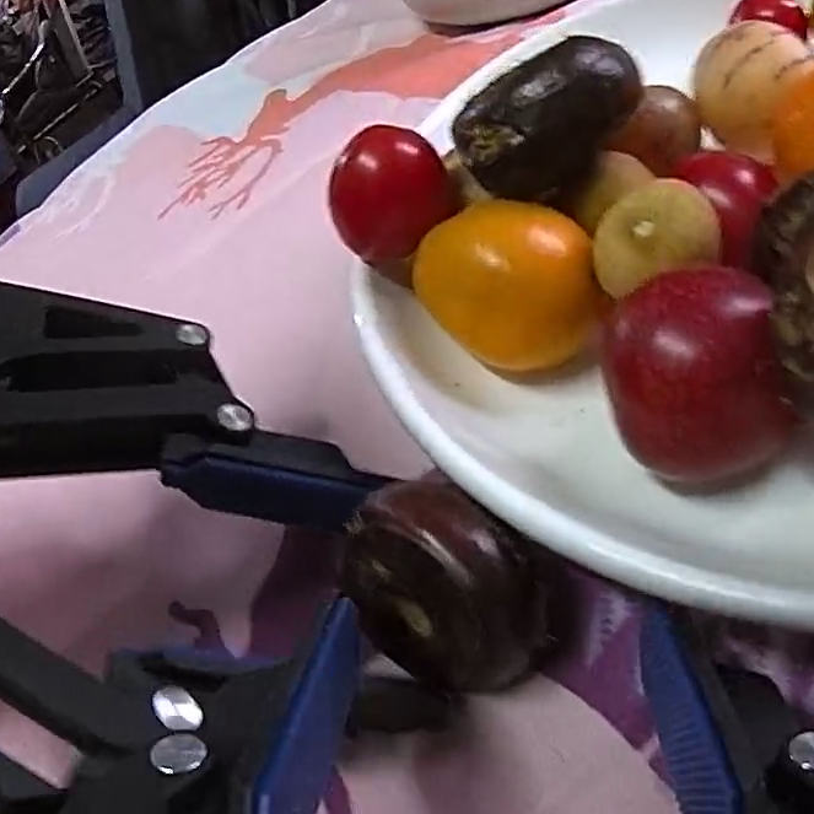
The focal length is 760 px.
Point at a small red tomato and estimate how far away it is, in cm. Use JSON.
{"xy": [389, 189], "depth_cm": 16.3}
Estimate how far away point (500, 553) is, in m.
0.123
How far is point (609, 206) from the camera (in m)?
0.160
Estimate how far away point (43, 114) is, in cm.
274.8
